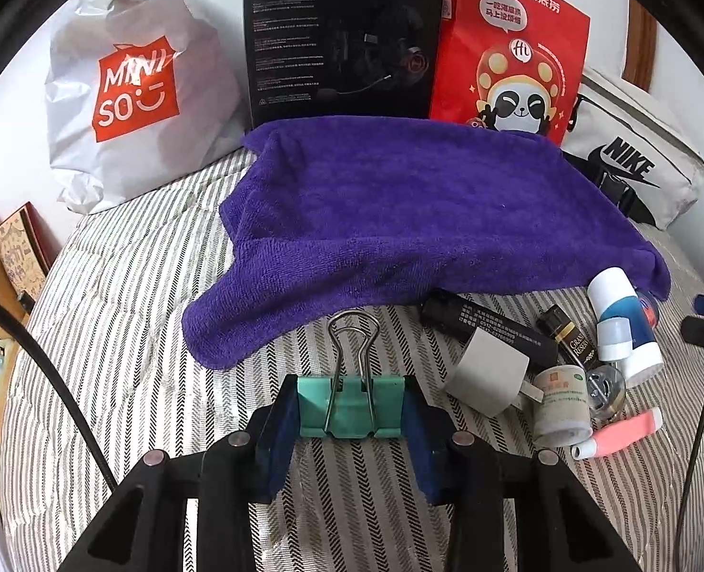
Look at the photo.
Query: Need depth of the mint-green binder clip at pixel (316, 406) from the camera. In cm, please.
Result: 10.6 cm
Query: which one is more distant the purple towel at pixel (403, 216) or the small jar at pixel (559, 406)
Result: the purple towel
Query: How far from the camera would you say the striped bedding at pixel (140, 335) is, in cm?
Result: 13.7 cm
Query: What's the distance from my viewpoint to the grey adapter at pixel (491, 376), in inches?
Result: 4.0 in
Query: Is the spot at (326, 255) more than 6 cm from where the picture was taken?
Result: yes
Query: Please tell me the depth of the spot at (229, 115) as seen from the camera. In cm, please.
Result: 25.9 cm
